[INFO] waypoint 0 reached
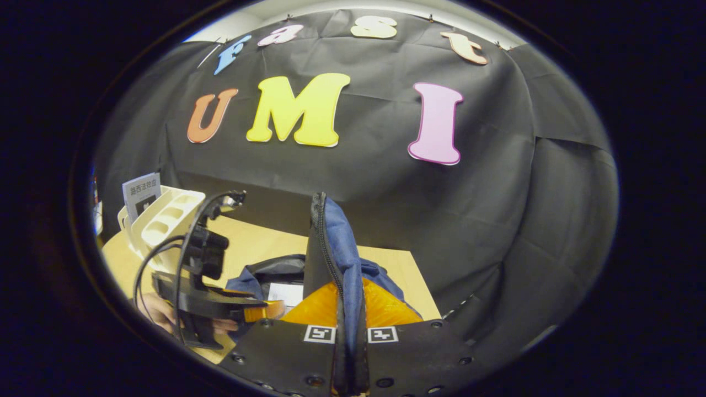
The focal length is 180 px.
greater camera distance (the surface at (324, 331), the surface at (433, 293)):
The surface at (433, 293)
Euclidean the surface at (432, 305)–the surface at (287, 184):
60.1 cm
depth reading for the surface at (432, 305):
38.7 cm
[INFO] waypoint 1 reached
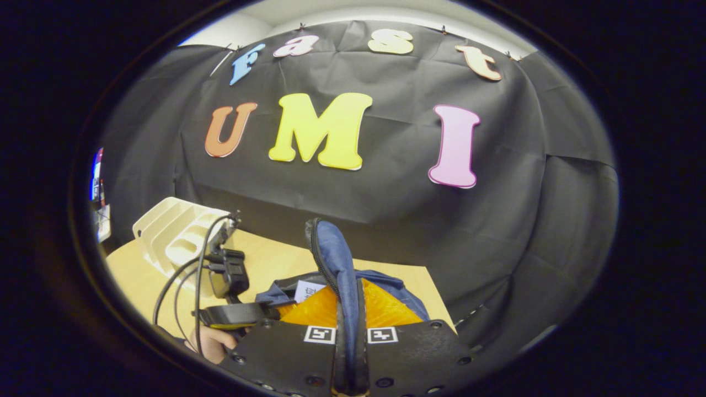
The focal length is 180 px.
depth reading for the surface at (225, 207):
68.9 cm
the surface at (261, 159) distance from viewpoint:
62.3 cm
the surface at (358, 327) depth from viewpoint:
7.8 cm
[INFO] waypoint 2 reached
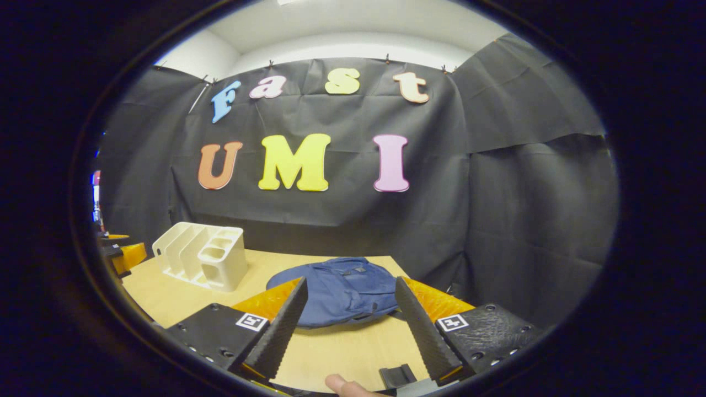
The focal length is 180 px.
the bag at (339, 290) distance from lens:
39.3 cm
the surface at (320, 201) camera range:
81.6 cm
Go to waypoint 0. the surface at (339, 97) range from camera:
46.4 cm
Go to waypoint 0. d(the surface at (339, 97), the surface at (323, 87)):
8.0 cm
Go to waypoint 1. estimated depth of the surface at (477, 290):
54.4 cm
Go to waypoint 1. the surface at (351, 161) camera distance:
55.8 cm
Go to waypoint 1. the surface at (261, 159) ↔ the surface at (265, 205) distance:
20.6 cm
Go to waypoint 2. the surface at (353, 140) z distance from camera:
79.9 cm
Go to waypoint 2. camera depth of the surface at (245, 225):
81.6 cm
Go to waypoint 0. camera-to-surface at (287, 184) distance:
56.9 cm
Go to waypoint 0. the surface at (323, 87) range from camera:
45.6 cm
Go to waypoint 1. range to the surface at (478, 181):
46.8 cm
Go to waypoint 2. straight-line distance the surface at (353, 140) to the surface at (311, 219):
46.4 cm
